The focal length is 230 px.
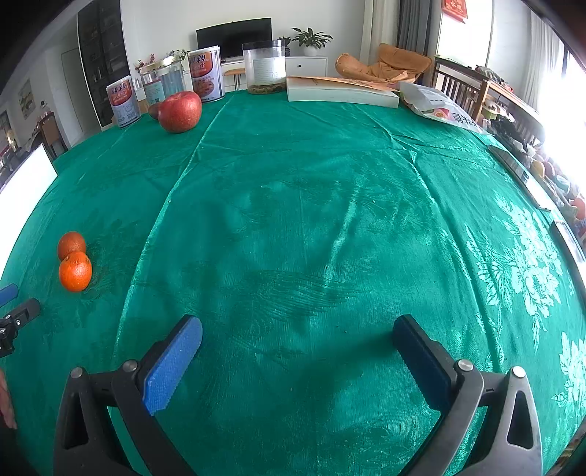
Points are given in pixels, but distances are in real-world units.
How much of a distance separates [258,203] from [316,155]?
0.322 feet

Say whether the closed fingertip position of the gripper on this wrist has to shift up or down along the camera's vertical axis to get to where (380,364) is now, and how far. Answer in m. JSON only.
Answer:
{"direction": "down", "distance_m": 0.027}

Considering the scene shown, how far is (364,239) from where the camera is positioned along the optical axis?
16.2cm

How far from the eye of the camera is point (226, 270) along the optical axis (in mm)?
147

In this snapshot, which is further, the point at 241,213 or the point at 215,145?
the point at 215,145

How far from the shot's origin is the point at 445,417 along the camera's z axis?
41 mm

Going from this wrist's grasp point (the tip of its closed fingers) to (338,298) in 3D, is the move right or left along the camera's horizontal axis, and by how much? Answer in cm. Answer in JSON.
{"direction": "right", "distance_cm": 2.5}

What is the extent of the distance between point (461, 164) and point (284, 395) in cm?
35.2

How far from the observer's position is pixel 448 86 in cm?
129.6

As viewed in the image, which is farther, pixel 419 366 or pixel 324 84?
pixel 324 84

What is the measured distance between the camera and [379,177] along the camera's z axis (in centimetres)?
21.0

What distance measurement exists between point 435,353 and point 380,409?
51 mm

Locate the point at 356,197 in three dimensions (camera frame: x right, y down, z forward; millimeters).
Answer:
(54, -49, 191)

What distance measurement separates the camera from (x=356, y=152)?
0.786 ft

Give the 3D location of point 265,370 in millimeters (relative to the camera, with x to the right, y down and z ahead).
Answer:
(-17, 64, 110)

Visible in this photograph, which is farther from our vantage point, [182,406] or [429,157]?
[429,157]

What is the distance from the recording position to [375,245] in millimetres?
159

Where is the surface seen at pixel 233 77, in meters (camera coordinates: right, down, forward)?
(-0.691, -1.937, 1.877)

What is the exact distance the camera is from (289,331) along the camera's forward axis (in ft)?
0.404

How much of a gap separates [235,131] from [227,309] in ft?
0.842

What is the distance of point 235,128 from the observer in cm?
28.6

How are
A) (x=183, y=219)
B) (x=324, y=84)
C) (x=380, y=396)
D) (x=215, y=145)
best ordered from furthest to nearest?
(x=324, y=84) → (x=215, y=145) → (x=183, y=219) → (x=380, y=396)

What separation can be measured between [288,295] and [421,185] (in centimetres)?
18.1

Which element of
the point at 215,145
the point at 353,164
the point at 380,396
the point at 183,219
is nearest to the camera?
the point at 380,396

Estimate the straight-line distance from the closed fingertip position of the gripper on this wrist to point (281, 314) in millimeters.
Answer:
10

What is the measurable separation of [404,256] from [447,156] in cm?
22.6

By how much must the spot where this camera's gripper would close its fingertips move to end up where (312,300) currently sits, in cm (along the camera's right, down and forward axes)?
(0.9, -0.7, 0.6)
